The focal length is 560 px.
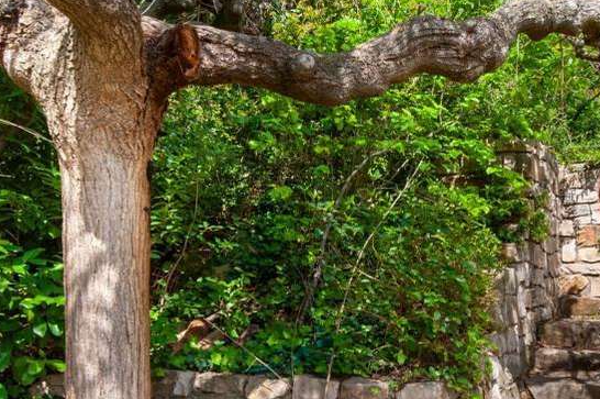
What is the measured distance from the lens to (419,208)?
2.95 meters

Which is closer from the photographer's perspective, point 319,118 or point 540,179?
point 319,118

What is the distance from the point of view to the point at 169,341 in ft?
10.0

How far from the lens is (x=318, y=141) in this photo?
3.28 m

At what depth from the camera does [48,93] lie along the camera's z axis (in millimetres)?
2077

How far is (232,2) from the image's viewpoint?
405cm

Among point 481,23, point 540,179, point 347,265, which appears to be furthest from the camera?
point 540,179

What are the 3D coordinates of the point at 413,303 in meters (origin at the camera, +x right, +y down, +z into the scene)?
(0.58, 0.53, 2.74)

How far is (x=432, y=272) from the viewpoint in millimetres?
2748

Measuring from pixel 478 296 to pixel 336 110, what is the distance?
1320 mm

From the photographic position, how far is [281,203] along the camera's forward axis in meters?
3.41

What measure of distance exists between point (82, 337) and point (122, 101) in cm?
81

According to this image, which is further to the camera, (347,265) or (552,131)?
(552,131)

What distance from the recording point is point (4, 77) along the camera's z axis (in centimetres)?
350

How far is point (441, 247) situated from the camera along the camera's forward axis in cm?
280

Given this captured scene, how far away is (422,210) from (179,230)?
143cm

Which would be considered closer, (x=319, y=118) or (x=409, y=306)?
(x=409, y=306)

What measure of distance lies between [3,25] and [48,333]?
4.68 feet

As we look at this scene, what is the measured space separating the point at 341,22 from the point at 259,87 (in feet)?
4.54

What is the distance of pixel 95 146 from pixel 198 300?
4.88 ft

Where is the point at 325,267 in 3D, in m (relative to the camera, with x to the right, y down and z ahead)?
(0.15, 0.38, 3.03)

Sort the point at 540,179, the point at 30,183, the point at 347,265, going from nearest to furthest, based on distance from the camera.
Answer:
the point at 347,265 < the point at 30,183 < the point at 540,179

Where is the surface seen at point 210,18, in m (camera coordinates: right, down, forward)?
(-0.64, -1.32, 4.52)
